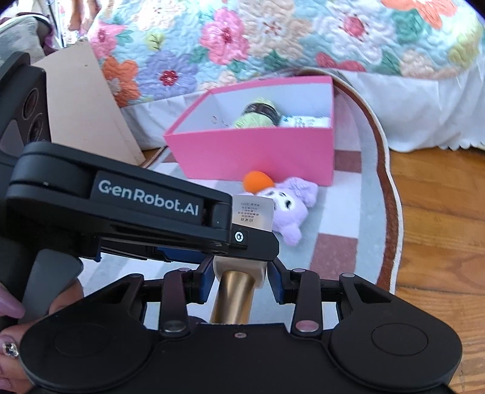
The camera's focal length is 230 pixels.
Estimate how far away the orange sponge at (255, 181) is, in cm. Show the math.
Actual size ≈ 4.3 cm
Edges: (243, 186), (269, 176)
Size in pixels = √((269 - 243)² + (186 - 176)²) = 28 px
Distance from the camera = focal length × actual size / size in pixels = 230 × 4.3 / 28 = 35.3 cm
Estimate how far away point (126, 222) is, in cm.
6.4
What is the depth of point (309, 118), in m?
0.44
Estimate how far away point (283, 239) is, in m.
0.30
